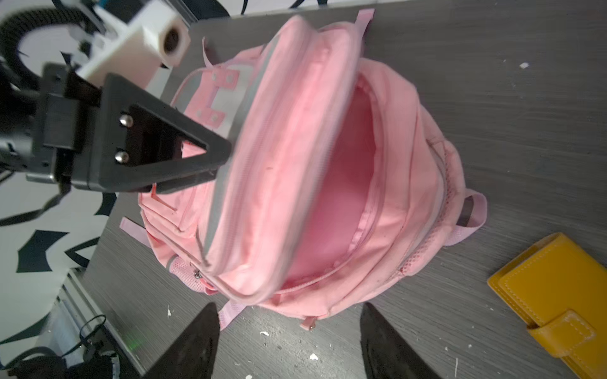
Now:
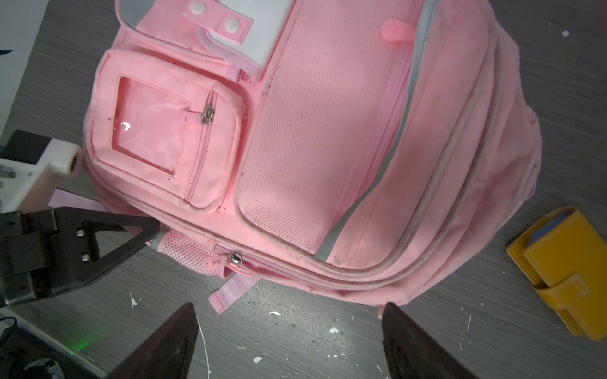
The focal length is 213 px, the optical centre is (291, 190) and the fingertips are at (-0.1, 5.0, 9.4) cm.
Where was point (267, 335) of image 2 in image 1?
[257, 354]
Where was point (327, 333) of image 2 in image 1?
[307, 359]
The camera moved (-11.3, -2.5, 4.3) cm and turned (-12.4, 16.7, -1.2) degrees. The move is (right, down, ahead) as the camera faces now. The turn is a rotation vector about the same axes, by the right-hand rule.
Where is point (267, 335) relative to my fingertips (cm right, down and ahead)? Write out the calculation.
Match in image 1: (257, 354)
Lens distortion: small
Corrected for the turn = (257, 354) rotated by (12.4, -16.7, 1.2) degrees = (195, 299)
Shift in x = 195 - 267 = -72 px
Pixels from centre = 195 - 291 = -96 px
Depth = (focal length * move right - pixels from centre * move ahead) / shift = (213 * (-11.3) - (-96) * 4.3) / (-72) = (-2406.9 - (-412.8)) / (-72) = -1994.1 / (-72) = 27.7 cm
Right of the camera ~ -3.1 cm
Down from the camera ~ 17.6 cm
From the fingertips = (right, down, depth) - fingertips = (-3.1, 17.6, 27.7) - (-0.1, 5.0, 9.4) = (-3.0, 12.6, 18.3) cm
Between the fingers? no
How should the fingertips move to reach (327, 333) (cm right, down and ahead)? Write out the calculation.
Match in image 1: (307, 359)
Lens distortion: small
Corrected for the turn = (307, 359) rotated by (12.4, -16.7, 1.2) degrees = (243, 296)
Shift in x = 243 - 327 = -84 px
Pixels from centre = 243 - 291 = -48 px
Depth = (focal length * move right - pixels from centre * move ahead) / shift = (213 * (-11.3) - (-48) * 4.3) / (-84) = (-2406.9 - (-206.4)) / (-84) = -2200.5 / (-84) = 26.2 cm
Right of the camera ~ 4.5 cm
Down from the camera ~ 16.5 cm
From the fingertips = (right, down, depth) - fingertips = (4.5, 16.5, 26.2) - (-0.1, 5.0, 9.4) = (4.6, 11.5, 16.8) cm
Between the fingers? no
